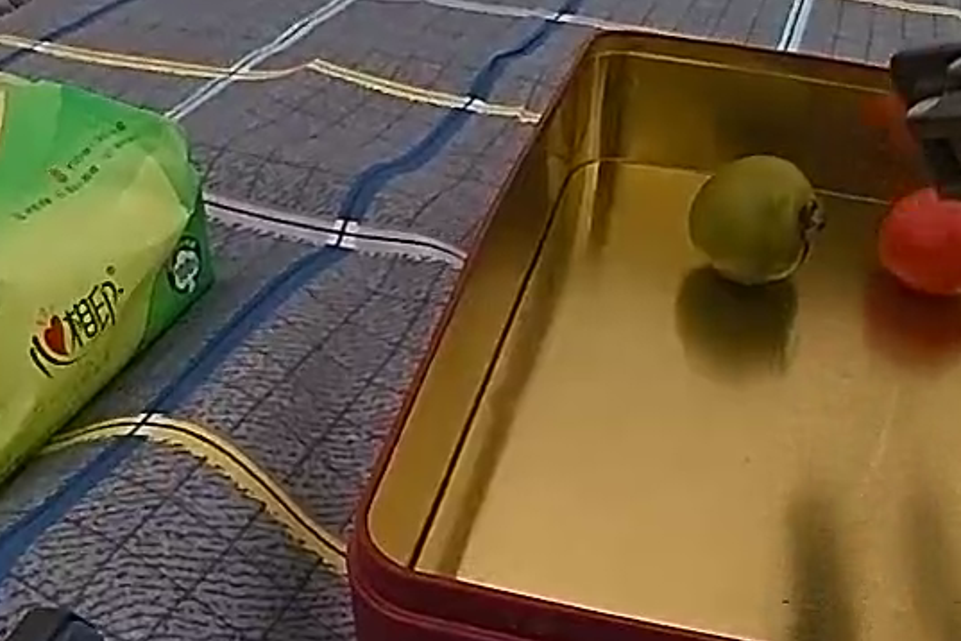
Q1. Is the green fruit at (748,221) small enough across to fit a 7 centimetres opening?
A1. Yep

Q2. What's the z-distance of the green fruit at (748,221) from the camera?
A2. 30.1 centimetres

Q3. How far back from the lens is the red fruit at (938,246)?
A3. 30.7 centimetres

